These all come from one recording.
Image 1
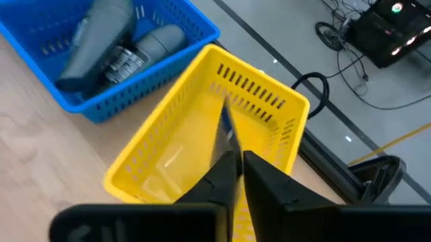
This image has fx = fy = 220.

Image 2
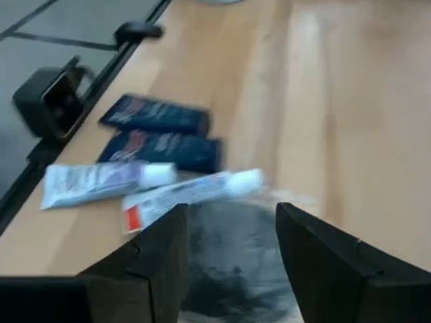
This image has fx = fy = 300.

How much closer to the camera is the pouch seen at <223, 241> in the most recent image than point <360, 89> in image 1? 147.6 centimetres.
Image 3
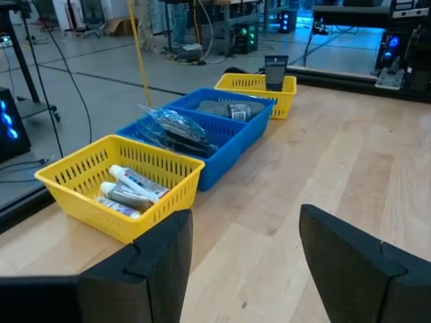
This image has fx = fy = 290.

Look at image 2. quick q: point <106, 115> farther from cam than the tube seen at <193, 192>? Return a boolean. True
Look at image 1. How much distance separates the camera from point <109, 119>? Roughly 20.8 centimetres.
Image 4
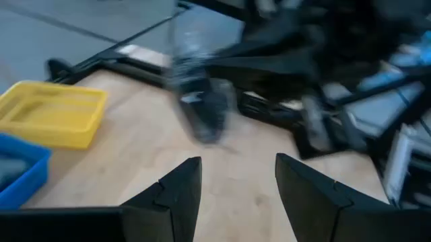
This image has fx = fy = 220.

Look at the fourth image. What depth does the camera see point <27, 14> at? Roughly 269.1 centimetres.
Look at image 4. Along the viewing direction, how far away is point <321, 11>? Roughly 17.3 centimetres.
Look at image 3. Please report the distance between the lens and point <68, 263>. Roughly 28.3 centimetres.
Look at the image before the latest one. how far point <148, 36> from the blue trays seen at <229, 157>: Roughly 529.2 centimetres.
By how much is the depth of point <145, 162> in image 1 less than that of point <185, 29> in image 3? 460.5 centimetres.
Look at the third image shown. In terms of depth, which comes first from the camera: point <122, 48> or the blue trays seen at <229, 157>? The blue trays seen at <229, 157>.
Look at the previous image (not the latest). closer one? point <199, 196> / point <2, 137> Point <199, 196>.
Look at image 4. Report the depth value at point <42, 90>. Roughly 40.7 centimetres.
